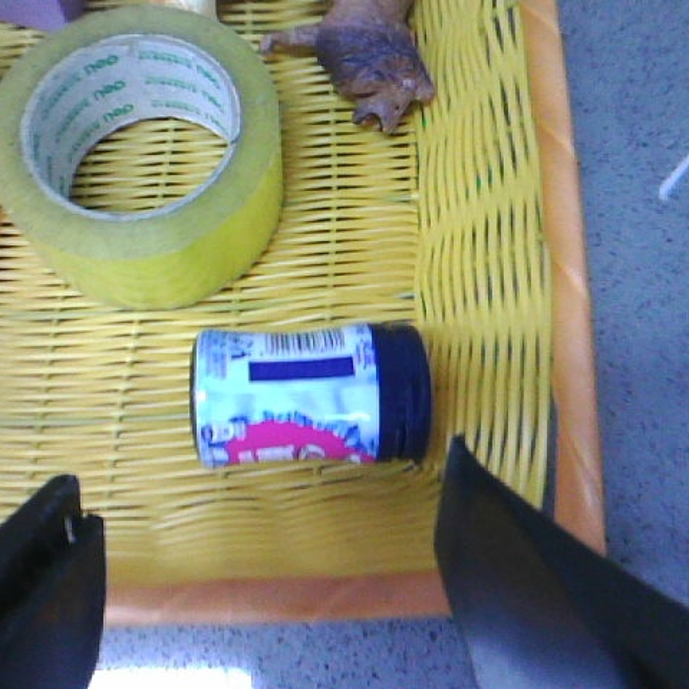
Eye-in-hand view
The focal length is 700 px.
Which side should I shove the tape from, left or right, so it slides out of the frame across the more distant side edge? -> left
If you guide a person sharing the camera's view toward the tape by clock directions, with 12 straight ahead, is it closer to 9 o'clock or 3 o'clock? -> 9 o'clock
